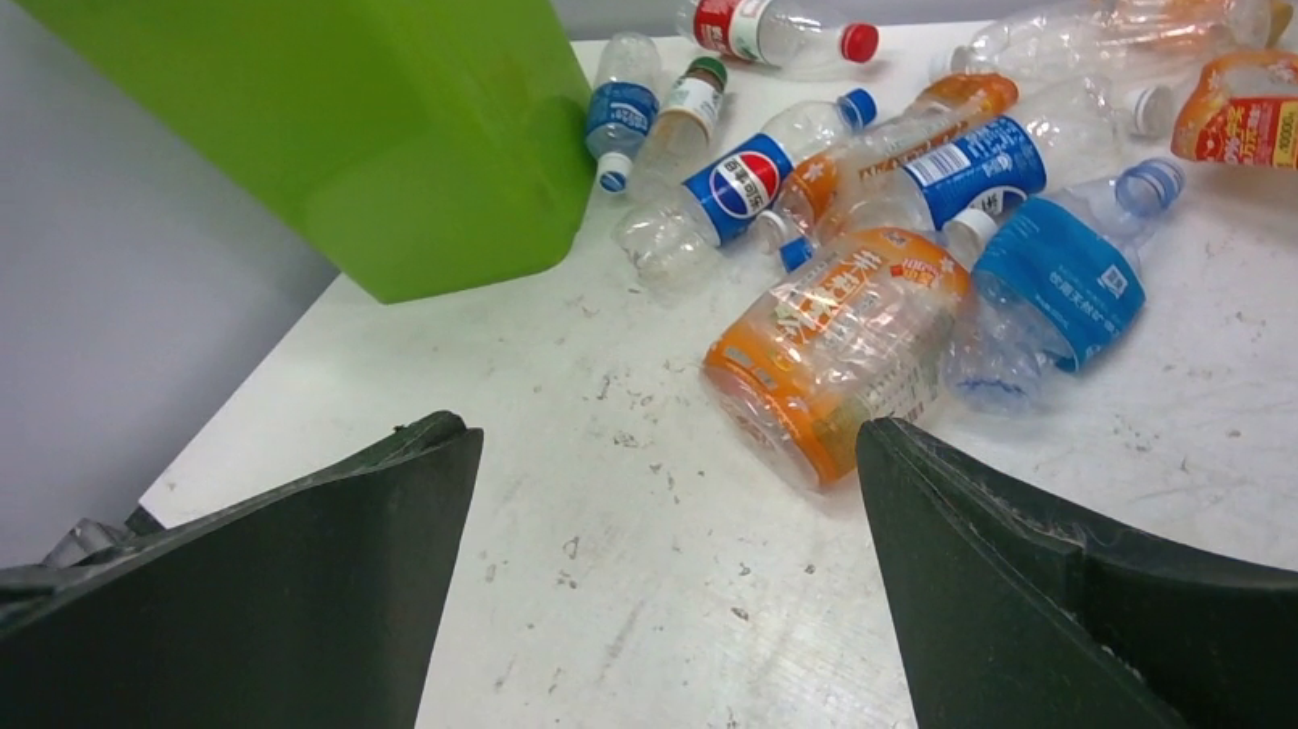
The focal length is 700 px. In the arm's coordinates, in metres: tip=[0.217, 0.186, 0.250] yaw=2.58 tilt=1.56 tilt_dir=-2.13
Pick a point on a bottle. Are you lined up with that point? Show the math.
Bottle: at (1056, 273)
Going straight down, the gripper lands at: (875, 692)
Gap right in the picture ≈ 0.139 m
Gap up in the picture ≈ 0.187 m
Picture right, in the arm's axes = (cos(yaw), sin(yaw)) = (cos(2.58), sin(2.58)) = (-0.846, 0.533)
Picture up, in the arm's axes = (-sin(yaw), cos(yaw)) = (-0.533, -0.846)
Move = gap right × picture right + gap up × picture up = 0.139 × (-0.846, 0.533) + 0.187 × (-0.533, -0.846) = (-0.217, -0.084) m
New position = tip + move = (0.217, 0.186) + (-0.217, -0.084) = (0.000, 0.102) m
Distance to move = √((-0.217)² + (-0.084)²) = 0.233 m
Lined up (within 0.02 m)? 0.233 ≥ 0.02, so no
